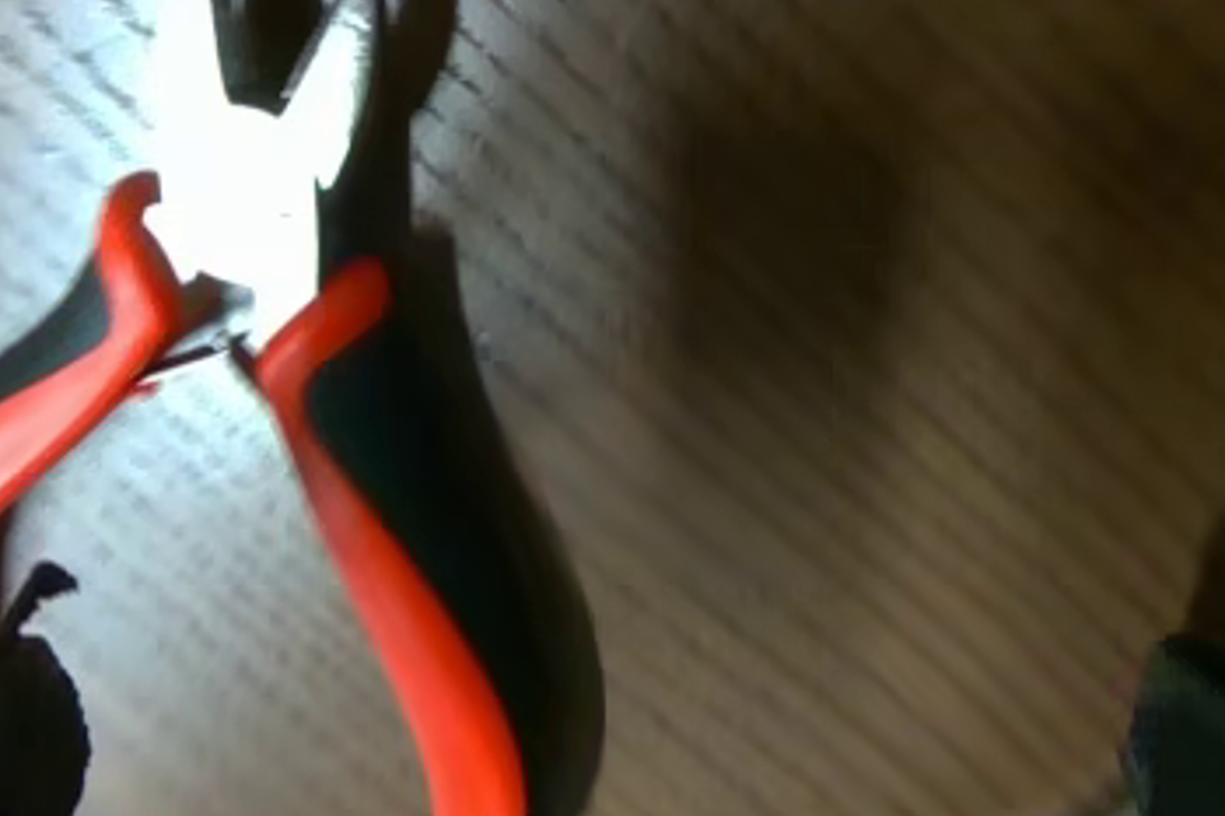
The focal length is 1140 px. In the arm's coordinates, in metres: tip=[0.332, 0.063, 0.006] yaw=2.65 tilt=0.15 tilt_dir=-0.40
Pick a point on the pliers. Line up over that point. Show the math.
Pliers: at (236, 218)
Going straight down, the gripper lands at: (625, 578)
Offset right in the picture ≈ -0.032 m
Offset up in the picture ≈ 0.040 m
Picture right, in the arm's axes = (cos(yaw), sin(yaw)) = (cos(2.65), sin(2.65)) = (-0.882, 0.472)
Picture up, in the arm's axes = (-sin(yaw), cos(yaw)) = (-0.472, -0.882)
Move = offset right × picture right + offset up × picture up = -0.032 × (-0.882, 0.472) + 0.040 × (-0.472, -0.882) = (0.009, -0.050) m
New position = tip + move = (0.332, 0.063) + (0.009, -0.050) = (0.341, 0.013) m
Length of the move = √(0.009² + (-0.050)²) = 0.051 m
Lined up before the move (within 0.02 m)? 0.051 ≥ 0.02, so no
